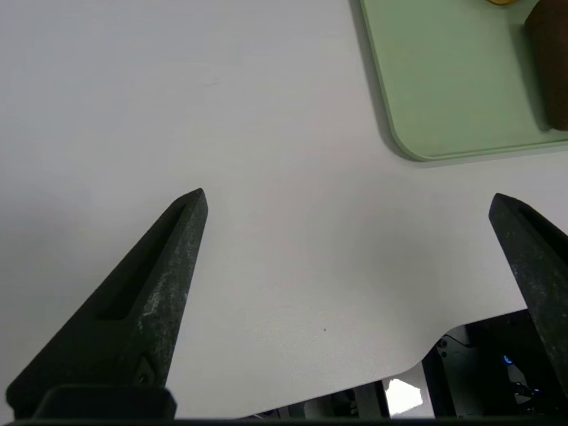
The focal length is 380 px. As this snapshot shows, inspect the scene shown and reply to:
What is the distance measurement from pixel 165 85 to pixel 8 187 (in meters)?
0.134

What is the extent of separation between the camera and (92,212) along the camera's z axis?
28.8 cm

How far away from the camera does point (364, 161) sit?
1.070 ft

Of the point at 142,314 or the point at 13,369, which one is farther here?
the point at 13,369

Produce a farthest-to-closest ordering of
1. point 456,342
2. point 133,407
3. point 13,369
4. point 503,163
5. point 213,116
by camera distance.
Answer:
point 456,342
point 503,163
point 213,116
point 13,369
point 133,407

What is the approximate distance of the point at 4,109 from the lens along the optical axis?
296 mm

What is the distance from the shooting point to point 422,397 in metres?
0.373

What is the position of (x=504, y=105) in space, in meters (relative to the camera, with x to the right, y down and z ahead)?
(0.219, -0.106, 0.358)

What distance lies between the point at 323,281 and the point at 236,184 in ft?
0.337

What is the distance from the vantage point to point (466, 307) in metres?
0.309

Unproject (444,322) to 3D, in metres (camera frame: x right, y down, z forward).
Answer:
(0.133, 0.091, 0.304)

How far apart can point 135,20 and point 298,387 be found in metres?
0.320

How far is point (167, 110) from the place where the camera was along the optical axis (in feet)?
1.025

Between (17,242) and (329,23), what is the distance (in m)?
0.308

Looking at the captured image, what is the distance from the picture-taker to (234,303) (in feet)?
0.942

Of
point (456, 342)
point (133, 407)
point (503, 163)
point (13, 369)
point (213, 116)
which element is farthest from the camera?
point (456, 342)

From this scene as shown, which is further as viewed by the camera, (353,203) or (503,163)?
(503,163)

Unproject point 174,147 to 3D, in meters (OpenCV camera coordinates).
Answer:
(-0.085, -0.051, 0.307)

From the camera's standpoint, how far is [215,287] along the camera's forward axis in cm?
28.8

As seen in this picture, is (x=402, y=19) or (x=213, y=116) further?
(x=402, y=19)

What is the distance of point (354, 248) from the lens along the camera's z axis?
1.011 ft

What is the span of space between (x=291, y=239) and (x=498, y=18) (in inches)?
12.73

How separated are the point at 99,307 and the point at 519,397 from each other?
48.4 centimetres
